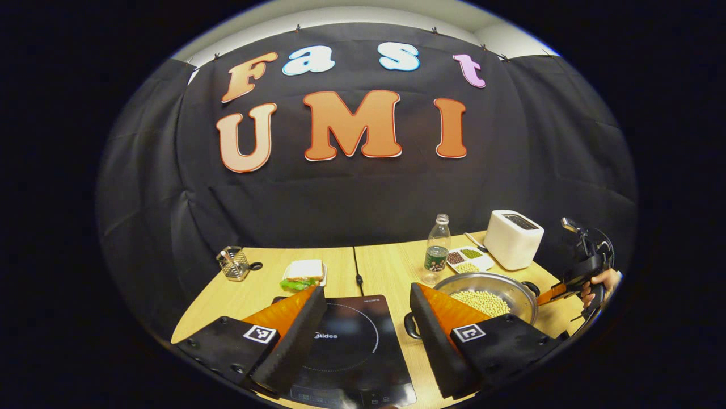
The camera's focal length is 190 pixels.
Question: The surface at [400, 232] is further than the surface at [338, 127] by how much in mm? No need to be exact. Just the number.
Answer: 128

Question: closer to camera: the surface at [396, 282] or the surface at [492, 103]?
Answer: surface at [396, 282]

Question: Please report the distance between the lens and the surface at [375, 76]. (Unit: mm) No need to be exact. Just the number.
Answer: 522

Question: Depth of the surface at [299, 208] from the viewer in mm? No need to be exact. Just the number.
Answer: 650

Question: Please determine how far apart the surface at [492, 103] and the surface at [396, 282] are. (Unit: mm) No need to be exact. Just the number.
Answer: 958

